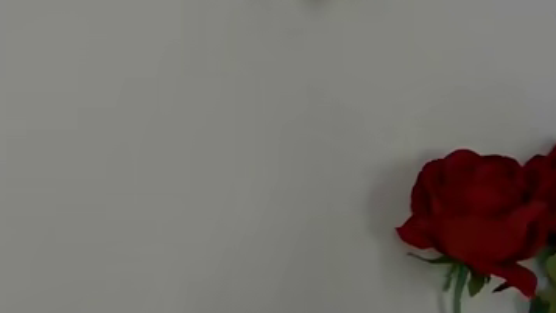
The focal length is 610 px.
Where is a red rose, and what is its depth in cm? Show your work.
Location: (478, 214)
Opposite edges: (416, 182), (546, 239)
Apparent span = sqrt((546 - 416)**2 + (239 - 182)**2) = 142 px
Physical span ~ 8.6 cm
Depth = focal length * physical span / apparent span = 610 * 8.6 / 142 = 36.9 cm
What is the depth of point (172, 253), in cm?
34.5
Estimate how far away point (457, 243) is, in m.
0.36
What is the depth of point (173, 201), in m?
0.34
